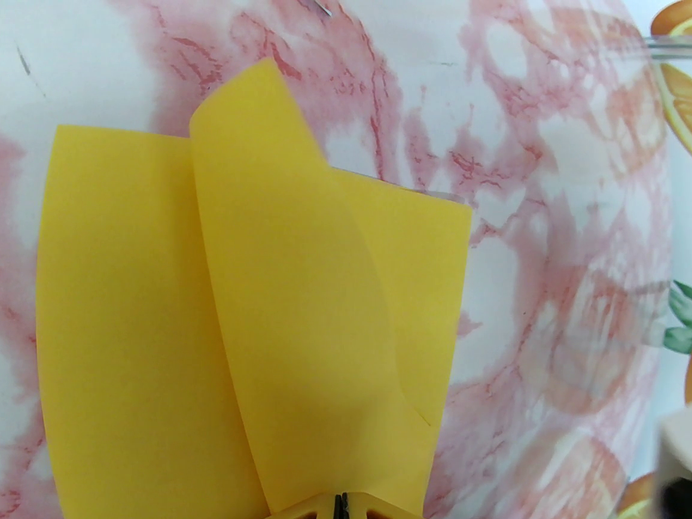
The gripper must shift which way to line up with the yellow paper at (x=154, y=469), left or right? For the yellow paper at (x=154, y=469), it's left.
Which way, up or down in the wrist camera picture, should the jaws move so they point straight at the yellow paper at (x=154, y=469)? Up, in the image.
